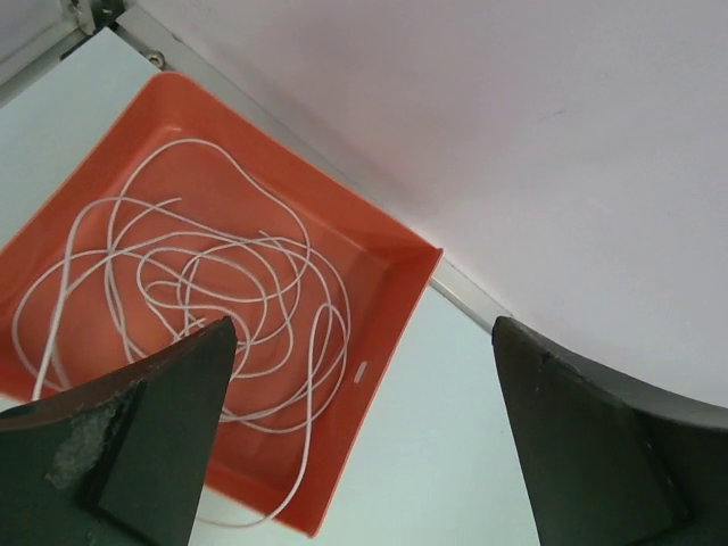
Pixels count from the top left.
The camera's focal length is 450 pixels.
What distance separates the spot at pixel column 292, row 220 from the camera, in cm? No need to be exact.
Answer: 31 cm
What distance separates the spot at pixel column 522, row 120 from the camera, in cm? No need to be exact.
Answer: 22 cm
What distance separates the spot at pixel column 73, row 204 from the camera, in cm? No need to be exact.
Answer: 23 cm
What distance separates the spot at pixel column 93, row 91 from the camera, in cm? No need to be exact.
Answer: 28 cm
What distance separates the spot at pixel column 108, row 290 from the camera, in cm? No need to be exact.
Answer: 26 cm
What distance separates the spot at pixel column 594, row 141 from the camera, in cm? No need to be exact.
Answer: 21 cm
